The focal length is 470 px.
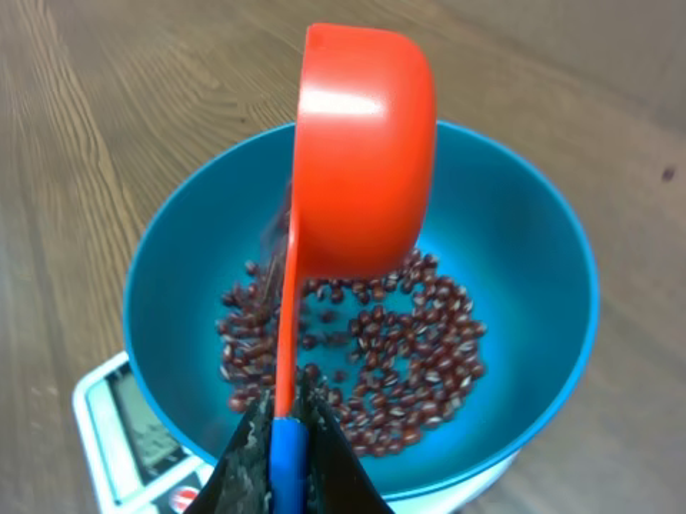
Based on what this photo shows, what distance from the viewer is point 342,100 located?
0.303 ft

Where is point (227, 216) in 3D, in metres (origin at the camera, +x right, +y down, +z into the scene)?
(-0.057, -0.020, 0.225)

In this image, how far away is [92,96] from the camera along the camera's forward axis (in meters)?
0.453

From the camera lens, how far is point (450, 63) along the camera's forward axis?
1.415 feet

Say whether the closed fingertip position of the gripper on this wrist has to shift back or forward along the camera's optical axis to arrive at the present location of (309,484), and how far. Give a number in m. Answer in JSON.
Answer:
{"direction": "back", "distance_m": 0.023}

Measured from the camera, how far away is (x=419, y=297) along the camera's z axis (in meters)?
0.226

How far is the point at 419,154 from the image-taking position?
0.312ft

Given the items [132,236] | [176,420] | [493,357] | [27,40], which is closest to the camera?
[176,420]

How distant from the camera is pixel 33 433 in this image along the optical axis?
0.787ft

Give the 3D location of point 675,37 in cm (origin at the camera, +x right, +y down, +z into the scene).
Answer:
(25.8, -17.1, 38.3)

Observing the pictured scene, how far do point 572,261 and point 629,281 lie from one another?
13.8 cm

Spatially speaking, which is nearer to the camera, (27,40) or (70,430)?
(70,430)

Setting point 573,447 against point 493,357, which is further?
point 573,447

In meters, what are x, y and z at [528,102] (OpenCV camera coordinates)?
(0.148, -0.125, 0.387)

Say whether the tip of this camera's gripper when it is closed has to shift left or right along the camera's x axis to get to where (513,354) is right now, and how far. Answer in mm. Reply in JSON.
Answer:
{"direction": "right", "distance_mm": 77}

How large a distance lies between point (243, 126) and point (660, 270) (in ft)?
1.038

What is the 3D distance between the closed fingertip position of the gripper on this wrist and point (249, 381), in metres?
0.117

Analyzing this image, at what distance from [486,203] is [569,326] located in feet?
0.234

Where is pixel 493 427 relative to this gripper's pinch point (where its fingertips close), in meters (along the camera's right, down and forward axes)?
(0.063, 0.027, 0.078)

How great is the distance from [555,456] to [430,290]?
94 millimetres

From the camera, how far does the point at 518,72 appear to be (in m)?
0.414

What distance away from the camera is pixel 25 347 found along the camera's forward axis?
0.274m

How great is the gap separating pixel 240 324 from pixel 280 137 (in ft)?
0.301

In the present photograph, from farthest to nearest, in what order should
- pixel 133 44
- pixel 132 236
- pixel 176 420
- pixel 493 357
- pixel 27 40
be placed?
1. pixel 27 40
2. pixel 133 44
3. pixel 132 236
4. pixel 493 357
5. pixel 176 420

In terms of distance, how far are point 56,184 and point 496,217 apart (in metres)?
0.349

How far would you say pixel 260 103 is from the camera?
417 millimetres

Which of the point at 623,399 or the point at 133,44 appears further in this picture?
the point at 133,44
